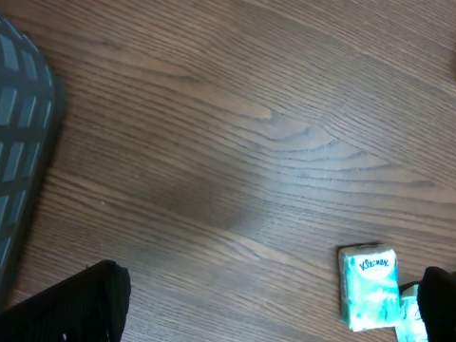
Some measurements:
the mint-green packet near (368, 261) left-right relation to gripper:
Right
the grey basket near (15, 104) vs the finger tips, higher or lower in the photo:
Higher
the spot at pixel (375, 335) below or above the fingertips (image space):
Below
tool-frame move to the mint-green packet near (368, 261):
Right by 0.091 metres; down by 0.129 metres; forward by 0.150 metres
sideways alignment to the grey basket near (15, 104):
Left by 0.154 metres
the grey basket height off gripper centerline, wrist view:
Up by 0.028 metres
